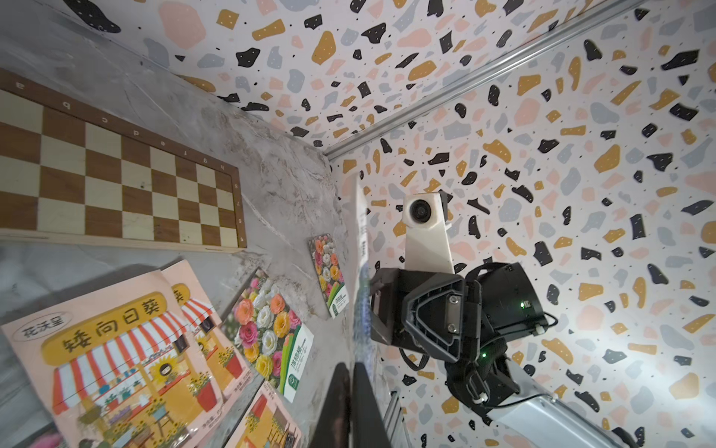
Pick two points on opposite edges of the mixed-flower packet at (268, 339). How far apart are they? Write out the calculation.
Actual size ≈ 11.2 cm
Opposite edges: (246, 359), (297, 316)
Size in pixels = √((297 - 246)² + (359 - 316)²) = 67 px
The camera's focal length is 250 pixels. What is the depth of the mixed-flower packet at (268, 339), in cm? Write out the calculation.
Depth = focal length × actual size / size in pixels = 250 × 11.2 / 67 = 41.8 cm
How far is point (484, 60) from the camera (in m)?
0.645
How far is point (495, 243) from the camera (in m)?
0.695
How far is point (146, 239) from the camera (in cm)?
24.8
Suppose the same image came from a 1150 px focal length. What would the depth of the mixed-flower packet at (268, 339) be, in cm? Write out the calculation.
Depth = focal length × actual size / size in pixels = 1150 × 11.2 / 67 = 192.2 cm
